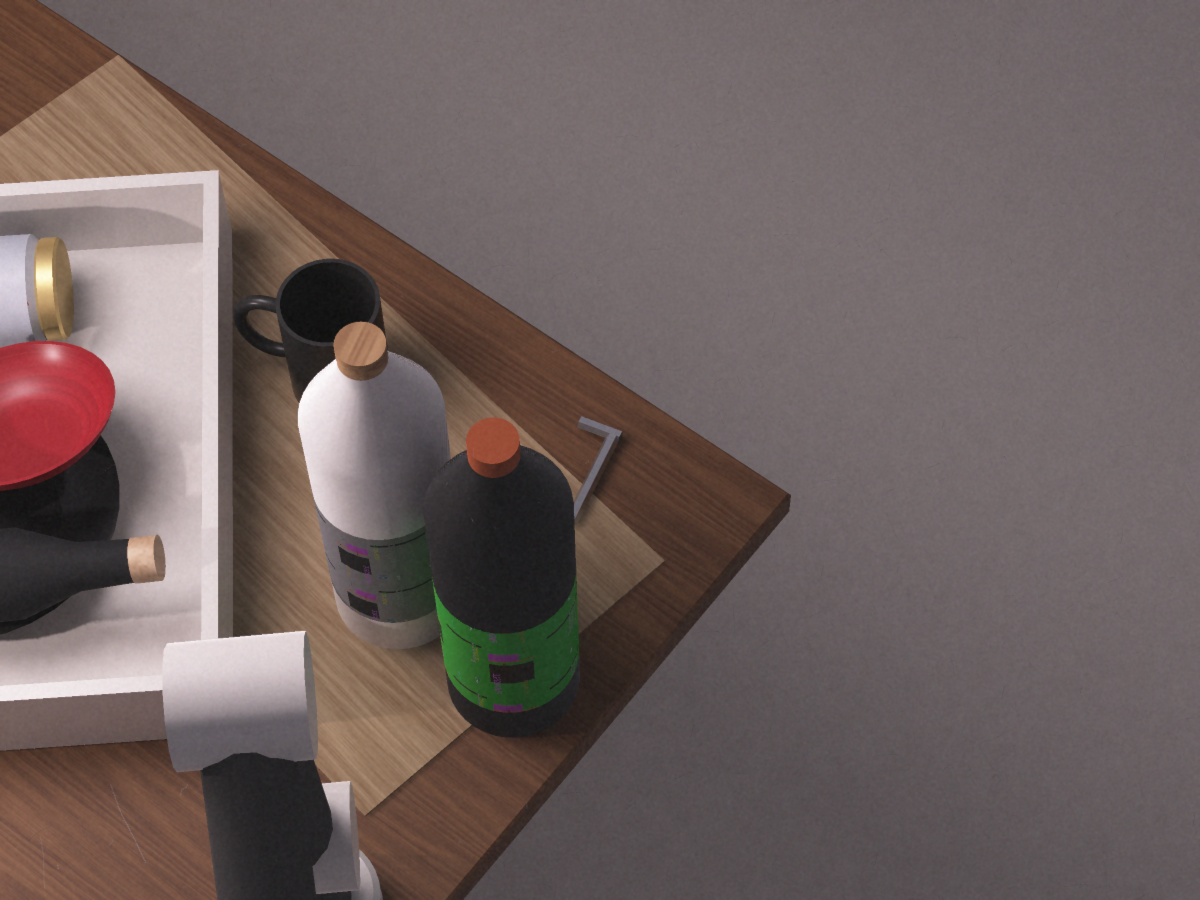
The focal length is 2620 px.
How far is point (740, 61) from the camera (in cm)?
305.6
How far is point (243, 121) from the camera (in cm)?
301.9
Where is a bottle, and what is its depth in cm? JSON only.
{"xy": [375, 484], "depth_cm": 155.0}
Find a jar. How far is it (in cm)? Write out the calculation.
Location: (34, 290)
Endpoints: (37, 238), (37, 340)
Size in pixels = 340 - 238 = 102 px
Physical size ≈ 7.1 cm
Depth = focal length * physical size / size in pixels = 2620 * 7.1 / 102 = 182.4 cm
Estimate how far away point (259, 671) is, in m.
1.28
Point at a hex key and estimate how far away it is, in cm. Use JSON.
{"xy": [598, 462], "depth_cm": 180.5}
